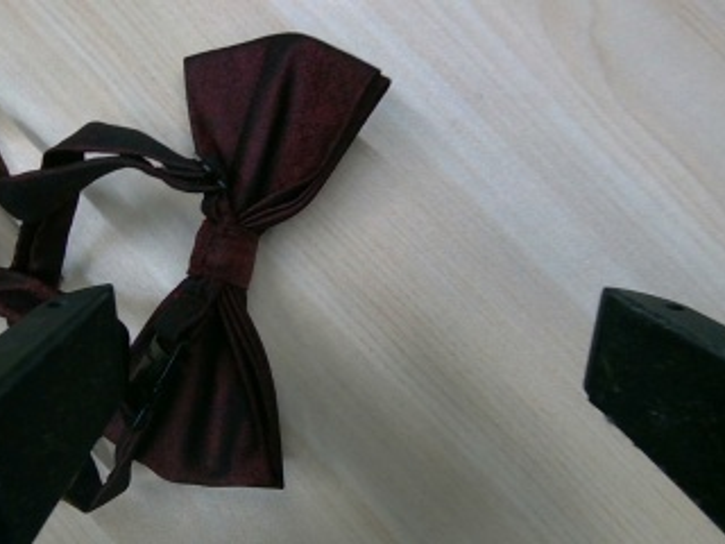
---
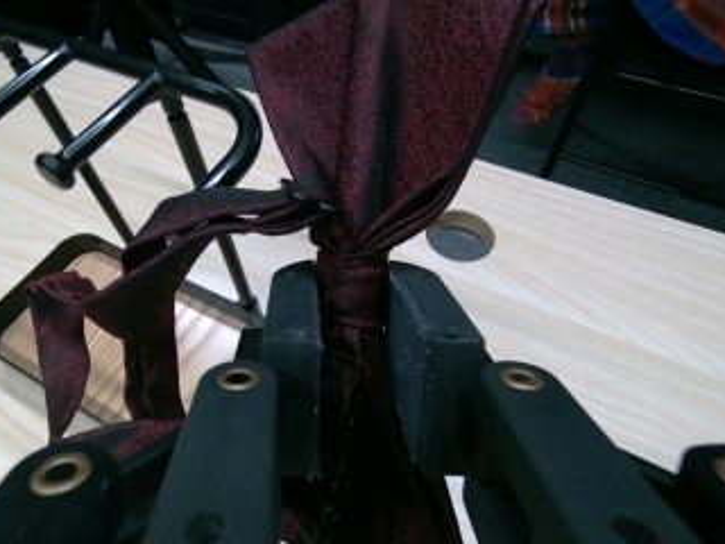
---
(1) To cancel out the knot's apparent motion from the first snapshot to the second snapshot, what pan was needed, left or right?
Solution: right
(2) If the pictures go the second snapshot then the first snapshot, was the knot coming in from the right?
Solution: yes
